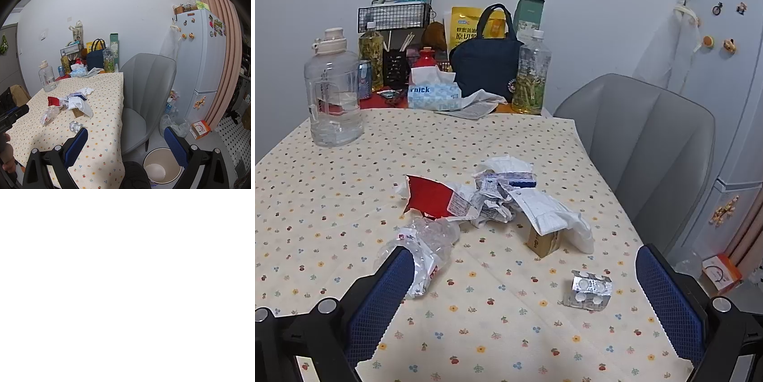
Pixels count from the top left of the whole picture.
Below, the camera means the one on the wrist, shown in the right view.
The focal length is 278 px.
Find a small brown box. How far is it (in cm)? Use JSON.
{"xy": [544, 242], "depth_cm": 30.0}
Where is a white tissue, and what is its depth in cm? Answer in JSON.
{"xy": [560, 220], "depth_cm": 28.7}
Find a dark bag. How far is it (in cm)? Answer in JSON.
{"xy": [486, 61], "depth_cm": 73.5}
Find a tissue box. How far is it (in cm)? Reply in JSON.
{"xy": [433, 95], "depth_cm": 64.3}
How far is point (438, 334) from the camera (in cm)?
20.7
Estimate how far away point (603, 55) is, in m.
1.13
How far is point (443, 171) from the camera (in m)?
0.43
